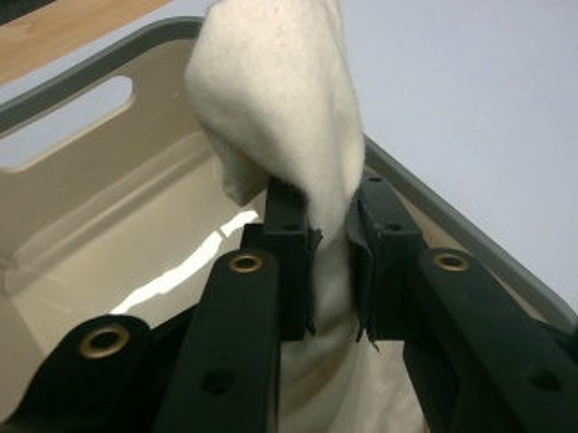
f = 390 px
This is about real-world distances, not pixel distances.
Straight-line distance, the spot at 553,29 to the spot at 282,96?
Answer: 38.6 cm
Straight-line distance, the spot at 542,231 to the spot at 143,242?
Answer: 26.6 cm
Straight-line distance, the spot at 46,309 to the spot at 181,101?
Answer: 15.1 cm
is the spot at 282,96 further away than 4 cm from cam
Answer: yes
